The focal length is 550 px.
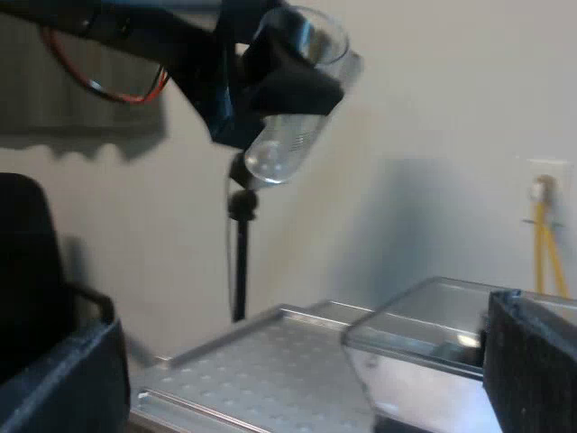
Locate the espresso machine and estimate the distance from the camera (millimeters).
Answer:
(270, 361), 418 millimeters

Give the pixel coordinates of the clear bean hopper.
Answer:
[424, 333]

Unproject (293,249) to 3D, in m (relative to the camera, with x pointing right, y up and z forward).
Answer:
(-0.009, -0.061, 1.446)

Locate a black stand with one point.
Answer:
(239,262)

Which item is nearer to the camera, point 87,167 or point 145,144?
point 145,144

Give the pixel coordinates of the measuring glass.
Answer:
(293, 145)

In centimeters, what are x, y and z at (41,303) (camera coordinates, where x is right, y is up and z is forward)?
(-77.7, -23.5, 169.0)

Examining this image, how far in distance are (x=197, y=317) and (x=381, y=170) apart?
77.5 centimetres

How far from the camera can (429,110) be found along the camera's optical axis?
3.867ft

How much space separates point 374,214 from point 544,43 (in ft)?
1.610

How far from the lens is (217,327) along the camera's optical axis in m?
1.644

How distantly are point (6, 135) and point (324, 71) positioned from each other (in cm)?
220.4

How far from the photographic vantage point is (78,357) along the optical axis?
82 millimetres

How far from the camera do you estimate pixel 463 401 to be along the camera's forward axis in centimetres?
27.6

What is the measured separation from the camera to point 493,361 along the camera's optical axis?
100 mm

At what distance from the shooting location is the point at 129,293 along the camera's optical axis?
6.170 ft

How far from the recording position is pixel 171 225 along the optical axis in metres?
1.708

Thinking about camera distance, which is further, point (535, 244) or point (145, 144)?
point (145, 144)

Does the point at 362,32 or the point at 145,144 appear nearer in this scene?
the point at 362,32

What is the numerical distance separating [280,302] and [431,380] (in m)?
1.223

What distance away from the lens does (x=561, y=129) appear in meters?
1.043
